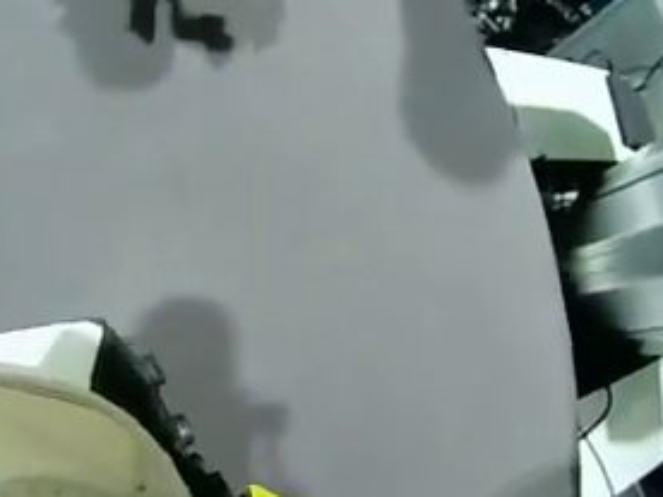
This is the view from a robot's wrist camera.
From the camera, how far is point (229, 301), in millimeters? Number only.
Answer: 361
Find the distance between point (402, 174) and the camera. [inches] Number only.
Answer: 17.4
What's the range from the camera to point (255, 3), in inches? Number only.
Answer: 17.0
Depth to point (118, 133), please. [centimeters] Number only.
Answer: 35.8
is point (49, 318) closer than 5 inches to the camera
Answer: no
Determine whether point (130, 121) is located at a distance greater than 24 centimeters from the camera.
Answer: yes
